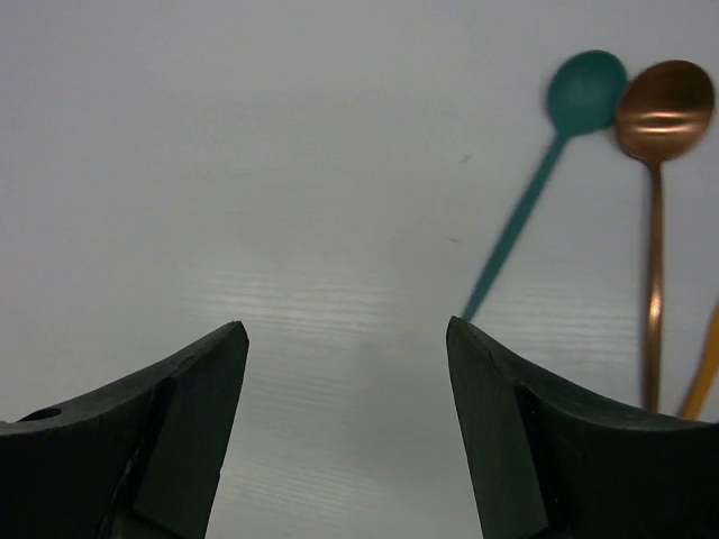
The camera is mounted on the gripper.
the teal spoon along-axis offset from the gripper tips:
161 millimetres
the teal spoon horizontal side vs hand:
right
